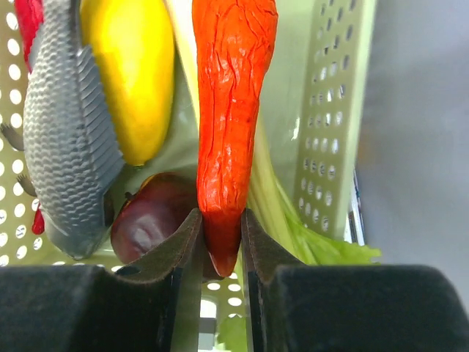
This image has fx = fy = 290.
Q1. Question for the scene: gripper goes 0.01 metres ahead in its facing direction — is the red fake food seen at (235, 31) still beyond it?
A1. yep

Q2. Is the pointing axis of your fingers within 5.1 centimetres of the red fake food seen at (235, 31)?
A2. nope

